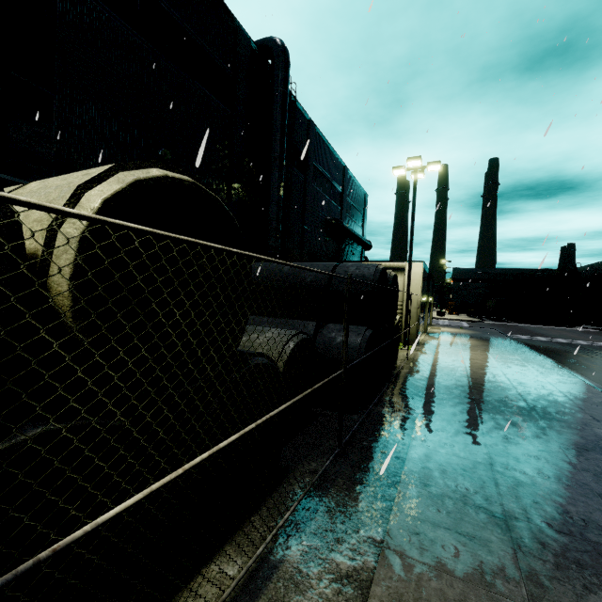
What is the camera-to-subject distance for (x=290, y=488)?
13.8ft

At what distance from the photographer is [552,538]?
337 centimetres

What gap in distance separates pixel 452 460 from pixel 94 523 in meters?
5.09

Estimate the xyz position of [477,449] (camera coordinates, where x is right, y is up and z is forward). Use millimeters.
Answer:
(3131, -2630, 5344)

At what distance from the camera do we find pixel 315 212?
23438mm

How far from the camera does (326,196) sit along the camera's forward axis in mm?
25266

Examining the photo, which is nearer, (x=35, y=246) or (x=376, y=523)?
(x=35, y=246)

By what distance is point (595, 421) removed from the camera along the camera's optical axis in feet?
22.9

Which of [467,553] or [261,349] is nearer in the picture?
[467,553]

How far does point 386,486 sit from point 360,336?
3.46m

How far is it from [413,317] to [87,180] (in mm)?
18176

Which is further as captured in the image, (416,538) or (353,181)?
(353,181)

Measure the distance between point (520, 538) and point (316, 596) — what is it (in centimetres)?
238

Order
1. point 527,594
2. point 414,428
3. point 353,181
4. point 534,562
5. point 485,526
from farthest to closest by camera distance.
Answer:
point 353,181, point 414,428, point 485,526, point 534,562, point 527,594

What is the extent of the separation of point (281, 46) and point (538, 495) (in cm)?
1975

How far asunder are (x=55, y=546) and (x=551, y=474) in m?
6.19

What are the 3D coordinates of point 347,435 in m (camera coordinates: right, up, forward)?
(0.89, -2.57, 5.73)

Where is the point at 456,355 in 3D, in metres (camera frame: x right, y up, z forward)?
(7.69, -2.67, 14.88)

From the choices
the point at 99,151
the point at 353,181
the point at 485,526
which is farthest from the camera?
the point at 353,181

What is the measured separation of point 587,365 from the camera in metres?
15.5

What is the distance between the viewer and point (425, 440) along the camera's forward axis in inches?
219

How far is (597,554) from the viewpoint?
3.18 metres

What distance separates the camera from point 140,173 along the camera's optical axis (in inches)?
86.5
